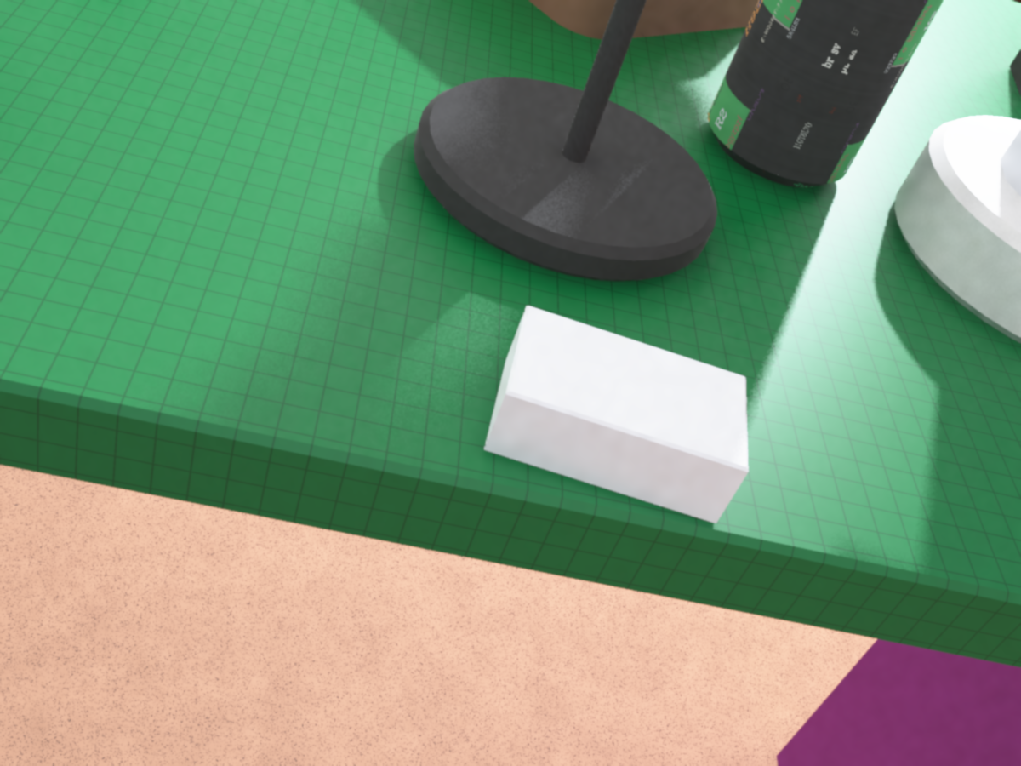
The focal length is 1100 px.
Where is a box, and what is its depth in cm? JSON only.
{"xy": [621, 415], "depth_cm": 27.7}
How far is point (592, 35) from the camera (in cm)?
49.7
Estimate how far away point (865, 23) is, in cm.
39.4
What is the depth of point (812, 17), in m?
0.399
